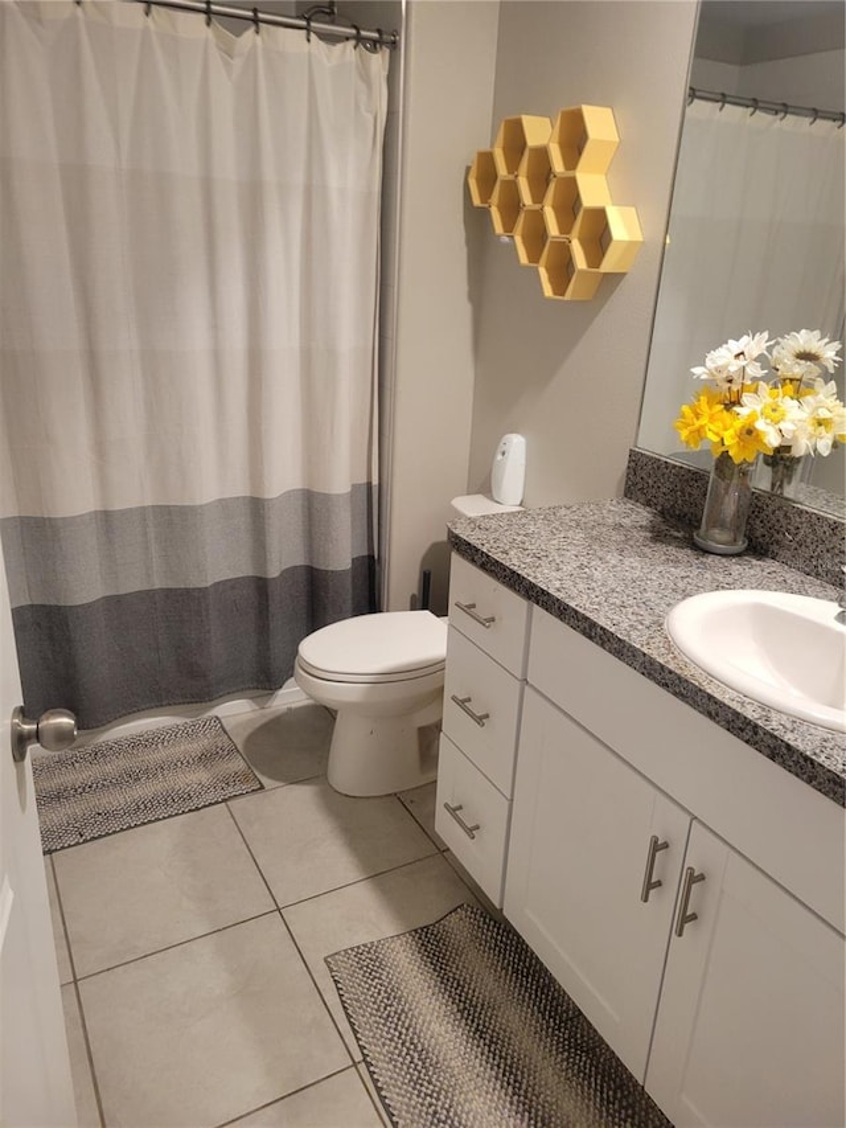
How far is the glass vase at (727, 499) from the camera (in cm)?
163.5
